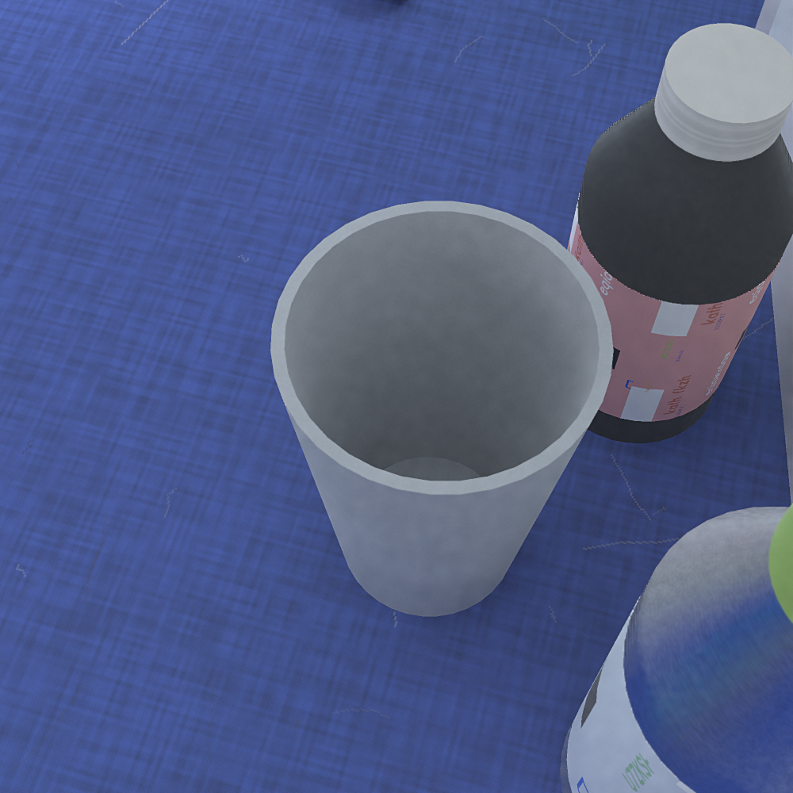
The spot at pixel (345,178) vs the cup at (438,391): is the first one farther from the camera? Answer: yes
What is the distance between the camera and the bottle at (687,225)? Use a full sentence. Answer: The bottle at (687,225) sits 291 mm from the camera.
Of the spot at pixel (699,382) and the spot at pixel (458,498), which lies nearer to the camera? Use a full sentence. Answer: For the spot at pixel (699,382) versus the spot at pixel (458,498), closer to the camera is the spot at pixel (458,498).
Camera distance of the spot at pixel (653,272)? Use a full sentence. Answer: Looking through the camera, the spot at pixel (653,272) is about 301 mm away.
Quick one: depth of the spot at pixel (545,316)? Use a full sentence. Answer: The range from the camera to the spot at pixel (545,316) is 293 mm.
